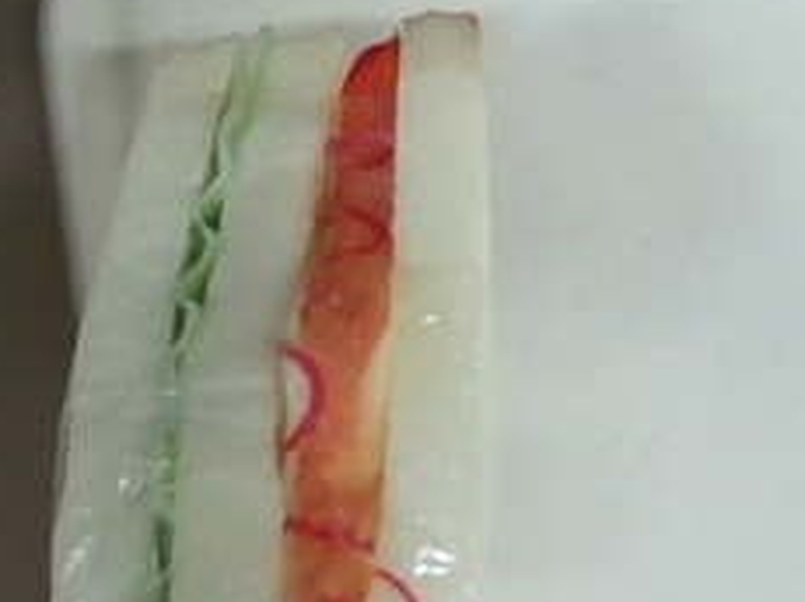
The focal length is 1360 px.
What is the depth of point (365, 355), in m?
0.151
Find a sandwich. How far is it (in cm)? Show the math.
Position in the image: (278, 488)
Endpoints: (54, 582), (481, 582)
Apparent span = 481 - 54 = 427 px
Actual span ≈ 4.5 cm
Depth = focal length * actual span / apparent span = 1360 * 4.5 / 427 = 14.3 cm
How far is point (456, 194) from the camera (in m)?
0.168
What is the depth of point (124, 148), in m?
0.244
